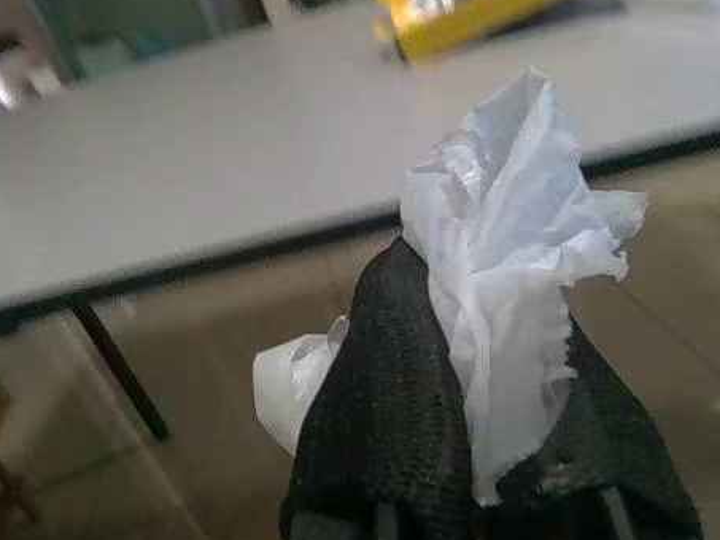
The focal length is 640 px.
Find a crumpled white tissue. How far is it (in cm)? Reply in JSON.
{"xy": [509, 243], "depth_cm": 7.6}
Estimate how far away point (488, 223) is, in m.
0.077
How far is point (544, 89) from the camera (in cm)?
9.2
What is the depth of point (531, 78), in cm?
9.6
